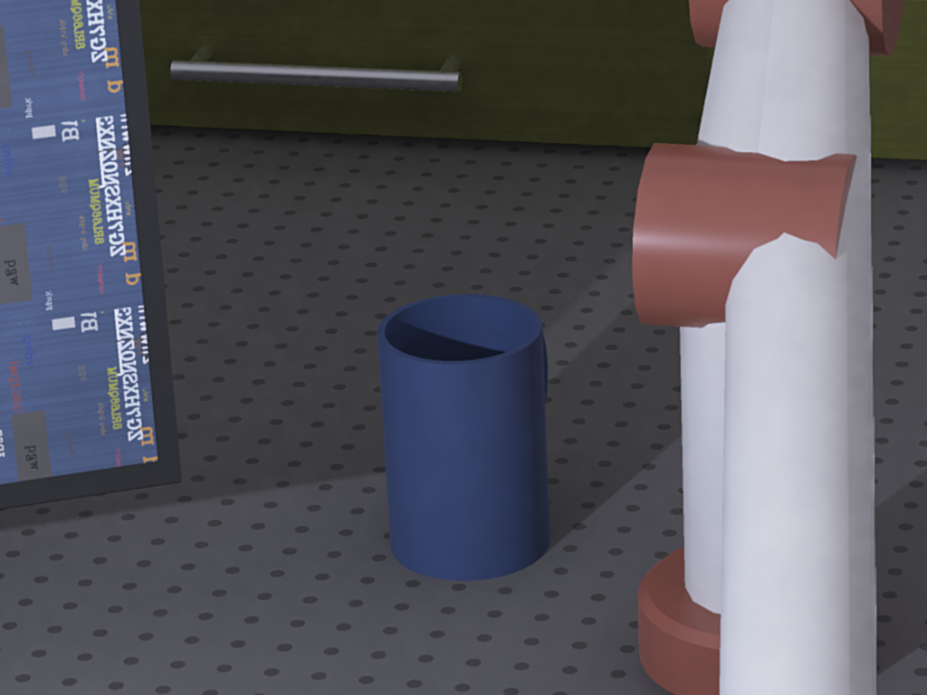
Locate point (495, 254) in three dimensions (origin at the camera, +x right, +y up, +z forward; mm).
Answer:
(17, 48, 1818)

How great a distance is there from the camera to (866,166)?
1.356 m

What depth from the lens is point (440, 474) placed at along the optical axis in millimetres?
1487

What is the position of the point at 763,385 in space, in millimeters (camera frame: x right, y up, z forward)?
(110, -14, 1285)

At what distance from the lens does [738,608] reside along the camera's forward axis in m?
1.243

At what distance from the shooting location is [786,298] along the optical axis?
1.302 meters

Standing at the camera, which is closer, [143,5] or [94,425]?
[94,425]

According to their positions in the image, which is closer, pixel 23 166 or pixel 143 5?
pixel 23 166

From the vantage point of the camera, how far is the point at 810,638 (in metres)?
1.223

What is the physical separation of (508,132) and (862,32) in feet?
1.853

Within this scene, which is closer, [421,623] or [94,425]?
[94,425]

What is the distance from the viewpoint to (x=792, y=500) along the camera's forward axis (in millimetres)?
1254

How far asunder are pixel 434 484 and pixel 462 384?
0.166 feet

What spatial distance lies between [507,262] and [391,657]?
0.399m

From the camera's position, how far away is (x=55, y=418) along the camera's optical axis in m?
1.380

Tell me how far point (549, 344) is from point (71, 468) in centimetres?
38.6

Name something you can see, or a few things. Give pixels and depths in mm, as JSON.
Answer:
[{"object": "mug", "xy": [465, 435], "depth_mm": 1478}]

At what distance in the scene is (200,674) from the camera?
1447 millimetres
